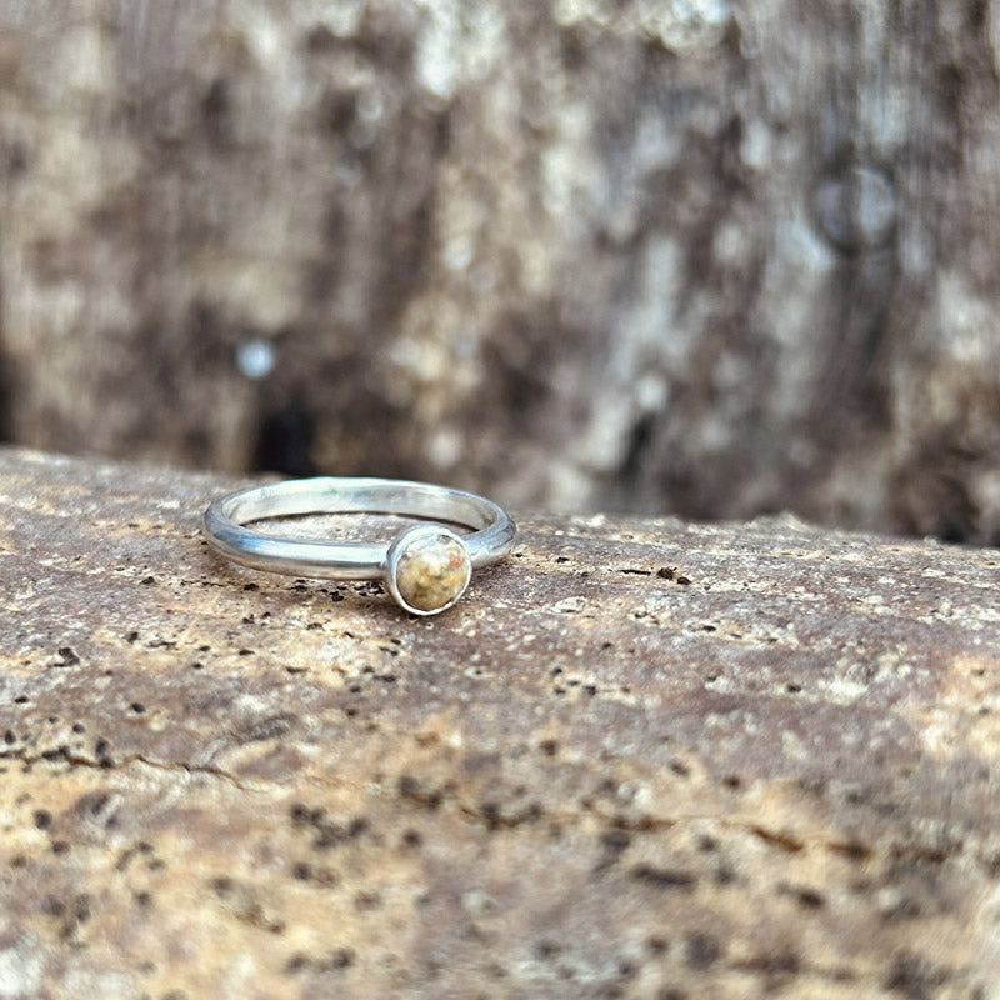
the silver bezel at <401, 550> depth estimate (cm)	10.3
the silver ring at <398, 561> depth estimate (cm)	10.3
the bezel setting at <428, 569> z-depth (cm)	10.3
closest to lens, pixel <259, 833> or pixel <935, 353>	pixel <259, 833>
